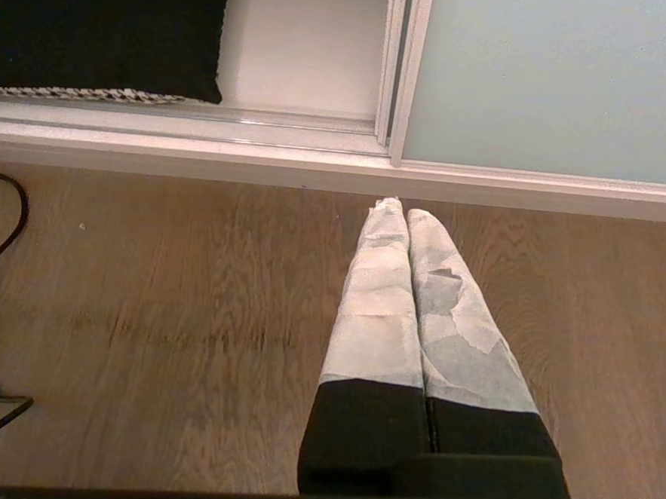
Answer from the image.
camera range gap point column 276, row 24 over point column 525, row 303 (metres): 0.140
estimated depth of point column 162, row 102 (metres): 0.783
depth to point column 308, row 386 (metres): 0.694
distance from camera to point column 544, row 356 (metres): 0.716
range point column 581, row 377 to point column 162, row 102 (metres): 0.770
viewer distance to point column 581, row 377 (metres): 0.704
